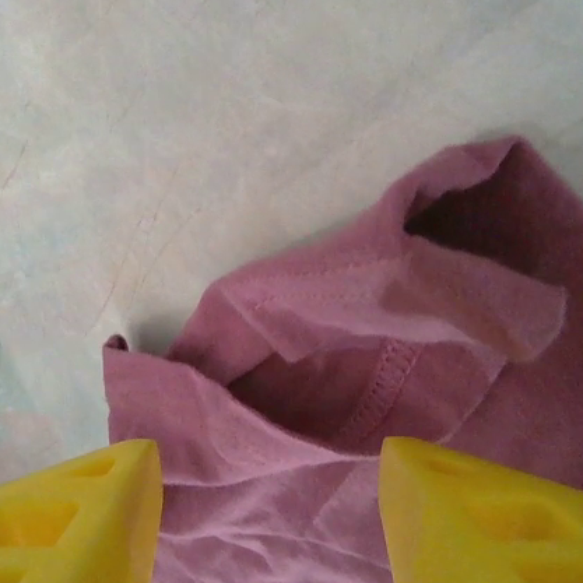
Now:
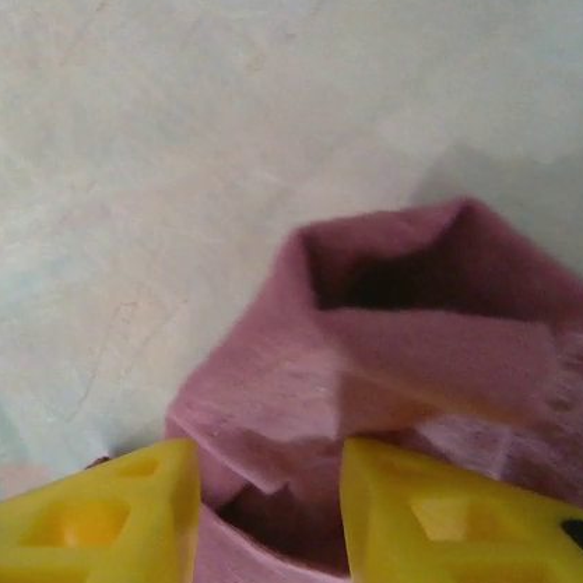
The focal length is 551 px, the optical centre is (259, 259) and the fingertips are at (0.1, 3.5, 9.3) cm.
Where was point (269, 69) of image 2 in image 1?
[274, 15]
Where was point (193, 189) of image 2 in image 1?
[211, 114]
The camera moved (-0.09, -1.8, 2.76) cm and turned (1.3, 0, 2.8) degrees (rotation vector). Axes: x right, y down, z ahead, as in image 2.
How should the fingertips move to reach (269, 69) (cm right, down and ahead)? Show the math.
In image 1: (274, 15)
Lens distortion: small
Corrected for the turn = (274, 15) rotated by (-1.3, 0, -2.8) degrees = (262, 29)
Shift in y = 29 - 69 = -40 px
Pixels from centre = 29 - 259 = -230 px
Depth = (focal length * move down - pixels from centre * move ahead) / shift = (551 * (-1.8) - (-230) * 2.76) / (-40) = (-991.8 - (-634.8)) / (-40) = -357 / (-40) = 8.9 cm
Right of the camera = (x - centre x) * depth / focal length = (269 - 259) * 8.9 / 551 = 0.2 cm
Down from the camera = (y - centre y) * depth / focal length = (69 - 259) * 8.9 / 551 = -3.1 cm
From the fingertips = (right, down, depth) - fingertips = (0.2, -3.1, 8.9) - (0.1, 3.5, 9.3) = (0.1, -6.6, -0.4) cm
Would the fingertips close on that exact spot? no
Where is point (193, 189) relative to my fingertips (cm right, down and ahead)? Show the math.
In image 1: (211, 114)
Lens distortion: small
Corrected for the turn = (211, 114) rotated by (-1.3, 0, -2.8) degrees = (205, 130)
Shift in y = 130 - 189 = -59 px
Pixels from centre = 130 - 259 = -129 px
Depth = (focal length * move down - pixels from centre * move ahead) / shift = (551 * (-1.8) - (-129) * 2.76) / (-59) = (-991.8 - (-356.04)) / (-59) = -635.76 / (-59) = 10.8 cm
Right of the camera = (x - centre x) * depth / focal length = (193 - 259) * 10.8 / 551 = -1.3 cm
Down from the camera = (y - centre y) * depth / focal length = (189 - 259) * 10.8 / 551 = -1.4 cm
From the fingertips = (right, down, depth) - fingertips = (-1.3, -1.4, 10.8) - (0.1, 3.5, 9.3) = (-1.4, -4.9, 1.5) cm
Would the fingertips close on that exact spot? no
